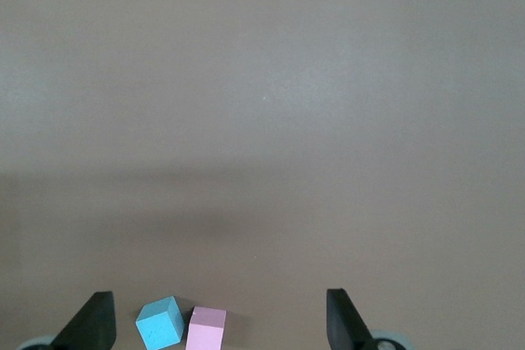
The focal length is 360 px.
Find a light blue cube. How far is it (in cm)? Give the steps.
Pixel: (160, 324)
Edges: (153, 301), (168, 346)
Span in pixels = √((168 - 153)² + (346 - 301)²) = 47 px
True span ≈ 8.2 cm
Depth = focal length · true span / span in pixels = 360 · 8.2 / 47 = 62.8 cm
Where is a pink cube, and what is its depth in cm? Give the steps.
Pixel: (207, 332)
Edges: (188, 330), (222, 336)
Span in pixels = √((222 - 188)² + (336 - 330)²) = 35 px
True span ≈ 5.8 cm
Depth = focal length · true span / span in pixels = 360 · 5.8 / 35 = 59.7 cm
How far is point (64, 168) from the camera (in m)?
0.638
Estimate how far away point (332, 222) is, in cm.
63.5
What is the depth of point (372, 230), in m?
0.635
